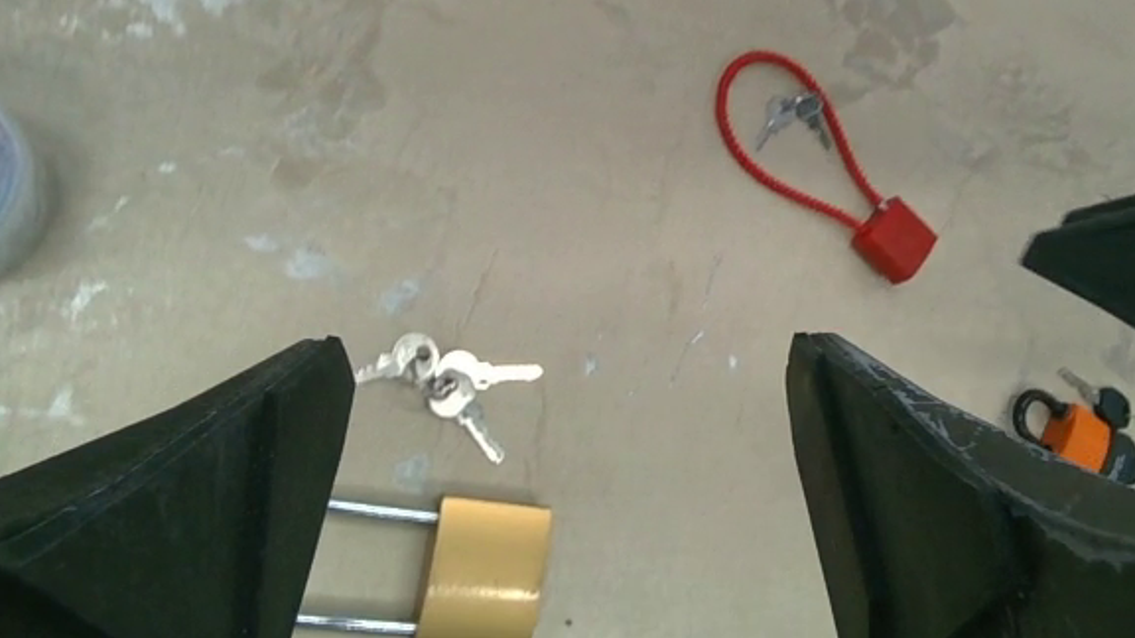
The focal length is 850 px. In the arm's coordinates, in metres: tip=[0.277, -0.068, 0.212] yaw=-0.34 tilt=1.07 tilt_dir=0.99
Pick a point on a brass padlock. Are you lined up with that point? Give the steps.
Brass padlock: at (477, 609)
Going straight down, the gripper lands at: (385, 361)
Error right in the picture ~ 0.036 m
Error up in the picture ~ -0.091 m
Picture right, in the arm's axes = (cos(yaw), sin(yaw)) = (cos(-0.34), sin(-0.34)) = (0.943, -0.333)
Picture up, in the arm's axes = (-sin(yaw), cos(yaw)) = (0.333, 0.943)
Move = error right * picture right + error up * picture up = 0.036 * (0.943, -0.333) + (-0.091) * (0.333, 0.943) = (0.004, -0.098) m
New position = tip + move = (0.277, -0.068) + (0.004, -0.098) = (0.281, -0.166) m
Length of the move = sqrt(0.004**2 + (-0.098)**2) = 0.098 m
Lined up (within 0.02 m)? 0.098 >= 0.02, so no
